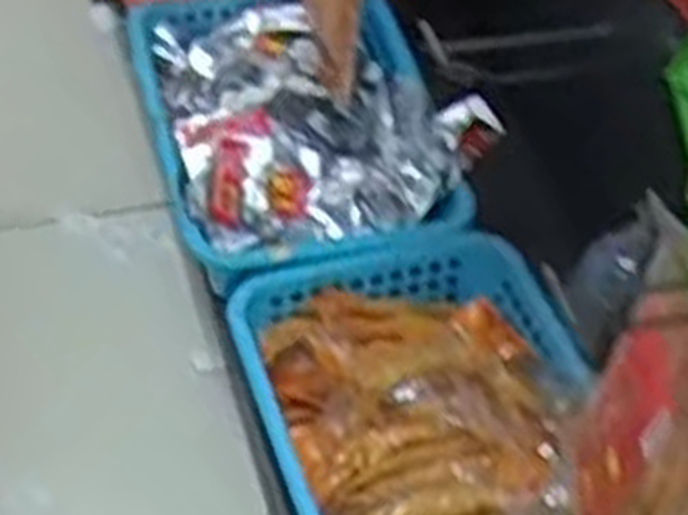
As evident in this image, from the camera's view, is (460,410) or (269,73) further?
(269,73)

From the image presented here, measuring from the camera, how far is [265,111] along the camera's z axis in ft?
4.449

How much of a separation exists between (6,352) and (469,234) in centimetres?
57.6

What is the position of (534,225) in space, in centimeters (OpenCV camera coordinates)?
(18.7, -3.2, 144.7)

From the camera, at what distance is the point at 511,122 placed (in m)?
1.407

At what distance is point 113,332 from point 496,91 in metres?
0.536

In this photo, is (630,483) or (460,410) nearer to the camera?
(630,483)

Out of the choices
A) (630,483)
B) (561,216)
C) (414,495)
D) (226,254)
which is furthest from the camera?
(561,216)

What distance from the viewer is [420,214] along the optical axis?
135.9 cm

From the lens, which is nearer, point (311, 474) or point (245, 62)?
point (311, 474)

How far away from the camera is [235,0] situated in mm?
1482

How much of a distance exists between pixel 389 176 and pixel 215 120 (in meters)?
0.177

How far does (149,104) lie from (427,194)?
1.019ft

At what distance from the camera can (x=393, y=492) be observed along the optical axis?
1.179 meters

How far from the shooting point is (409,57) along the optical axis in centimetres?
151.7

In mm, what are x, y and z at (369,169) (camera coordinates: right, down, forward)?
(24, -85, 1375)

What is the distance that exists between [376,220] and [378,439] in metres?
0.244

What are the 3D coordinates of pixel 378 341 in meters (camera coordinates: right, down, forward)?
(0.029, 0.073, 1.248)

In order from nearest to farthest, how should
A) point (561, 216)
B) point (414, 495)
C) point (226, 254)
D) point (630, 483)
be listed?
point (630, 483), point (414, 495), point (226, 254), point (561, 216)

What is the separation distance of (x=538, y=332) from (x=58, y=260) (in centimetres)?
52.6

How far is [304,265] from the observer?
128.9cm

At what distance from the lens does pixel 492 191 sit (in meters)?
1.439

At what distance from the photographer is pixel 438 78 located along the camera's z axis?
1.397 meters
